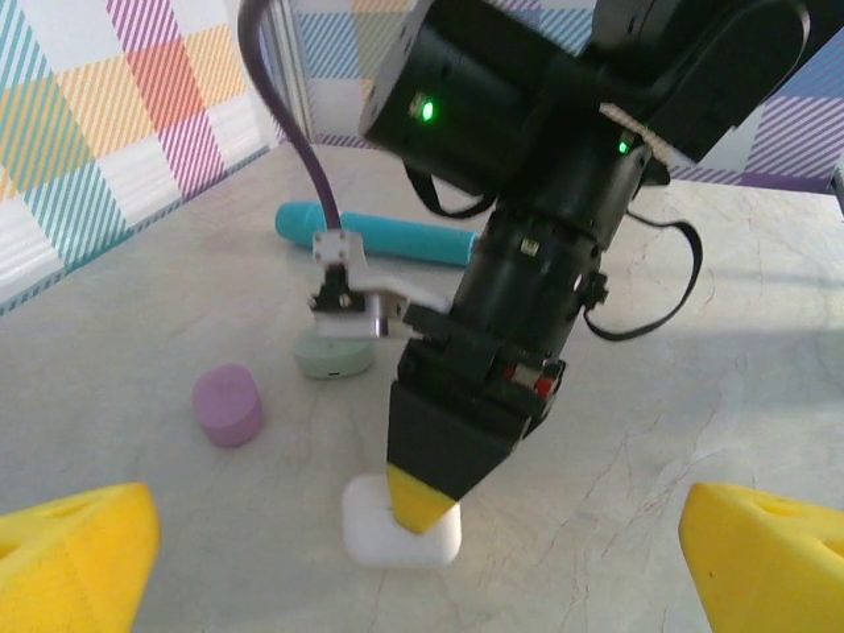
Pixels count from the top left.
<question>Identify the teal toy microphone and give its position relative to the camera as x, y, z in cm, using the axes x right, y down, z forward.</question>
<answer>[0.0, -7.1, 47.8]</answer>
